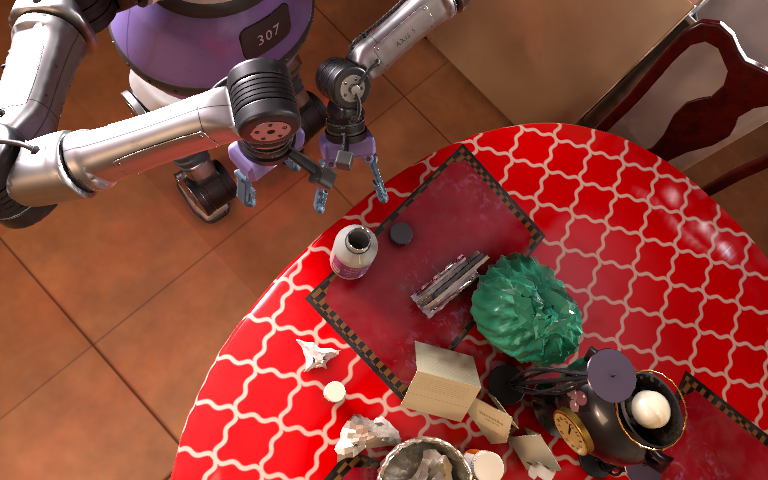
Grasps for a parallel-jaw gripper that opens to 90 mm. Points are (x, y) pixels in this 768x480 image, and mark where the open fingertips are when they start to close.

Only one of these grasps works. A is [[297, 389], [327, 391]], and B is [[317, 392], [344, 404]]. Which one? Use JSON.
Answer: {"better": "B", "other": "finger_hits_object"}

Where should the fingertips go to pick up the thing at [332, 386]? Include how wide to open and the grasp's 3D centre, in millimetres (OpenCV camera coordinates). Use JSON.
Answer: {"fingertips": [[330, 377], [336, 407]], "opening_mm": 55, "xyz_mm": [-92, 278, 1023]}

